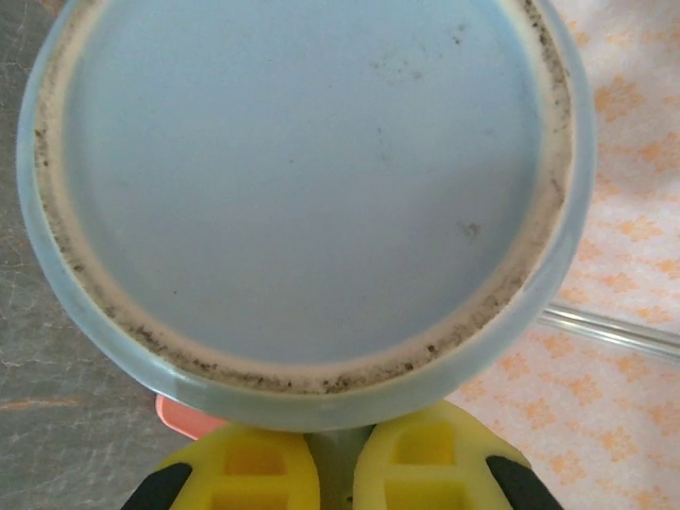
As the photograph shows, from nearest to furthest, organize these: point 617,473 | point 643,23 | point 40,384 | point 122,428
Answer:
1. point 40,384
2. point 122,428
3. point 643,23
4. point 617,473

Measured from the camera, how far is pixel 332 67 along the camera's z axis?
0.075 m

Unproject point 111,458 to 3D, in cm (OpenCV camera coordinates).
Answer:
(-19.3, 17.5, 35.7)

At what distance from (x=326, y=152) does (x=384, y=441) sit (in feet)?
0.160

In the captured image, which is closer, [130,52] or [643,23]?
[130,52]

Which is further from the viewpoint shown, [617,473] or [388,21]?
[617,473]

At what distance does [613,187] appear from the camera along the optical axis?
557 millimetres

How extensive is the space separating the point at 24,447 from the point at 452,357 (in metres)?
0.355

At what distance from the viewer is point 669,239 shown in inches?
22.82

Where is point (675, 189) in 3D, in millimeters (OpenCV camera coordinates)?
(426, -83, 517)

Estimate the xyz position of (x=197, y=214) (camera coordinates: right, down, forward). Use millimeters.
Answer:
(-24, -7, 72)

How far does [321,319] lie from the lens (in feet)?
0.223

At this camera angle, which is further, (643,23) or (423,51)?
(643,23)

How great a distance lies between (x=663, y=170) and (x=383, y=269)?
596mm

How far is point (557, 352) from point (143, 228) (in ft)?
2.937

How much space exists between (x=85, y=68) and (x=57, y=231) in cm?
3.1

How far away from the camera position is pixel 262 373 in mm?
66

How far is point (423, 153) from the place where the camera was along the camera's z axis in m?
0.071

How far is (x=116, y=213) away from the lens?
0.072 meters

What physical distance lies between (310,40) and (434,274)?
0.156ft

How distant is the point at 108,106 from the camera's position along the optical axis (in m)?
0.075

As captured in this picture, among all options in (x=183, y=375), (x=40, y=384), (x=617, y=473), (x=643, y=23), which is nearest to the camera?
(x=183, y=375)

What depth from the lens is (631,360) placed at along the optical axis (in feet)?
2.485
